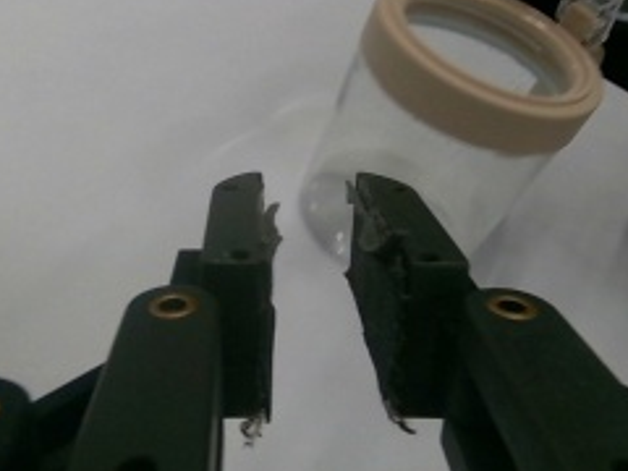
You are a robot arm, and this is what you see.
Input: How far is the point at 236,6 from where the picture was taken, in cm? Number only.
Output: 34.3
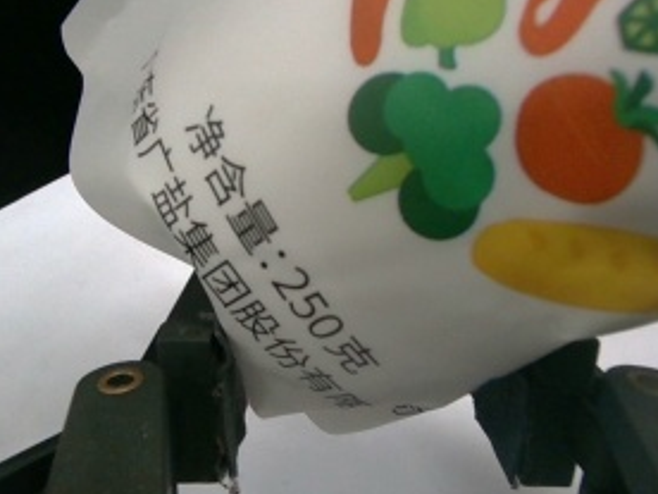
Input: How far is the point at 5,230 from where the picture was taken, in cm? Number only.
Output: 32.5
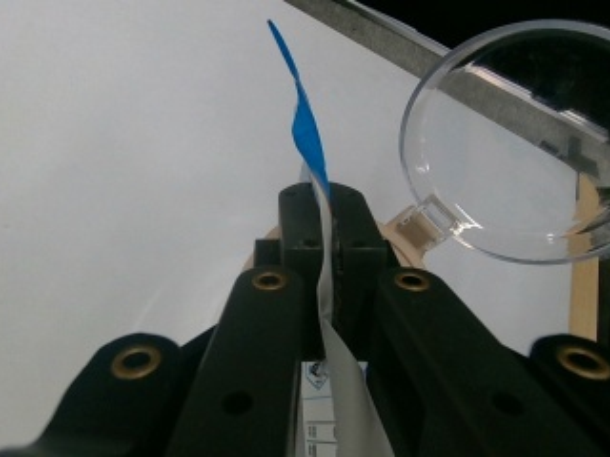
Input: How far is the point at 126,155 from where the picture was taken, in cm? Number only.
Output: 24.7
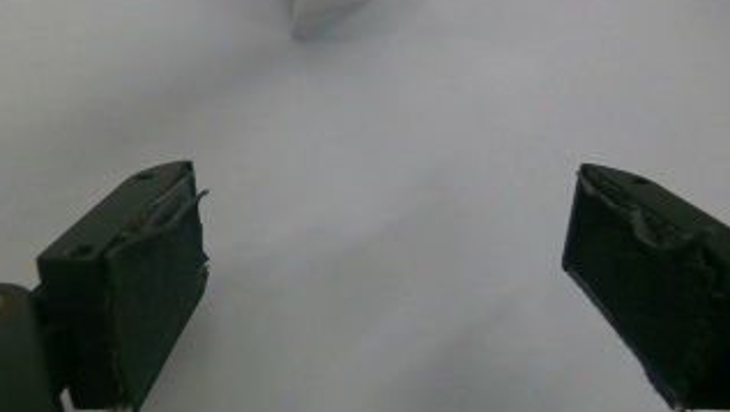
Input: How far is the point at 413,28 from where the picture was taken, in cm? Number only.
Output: 17.8
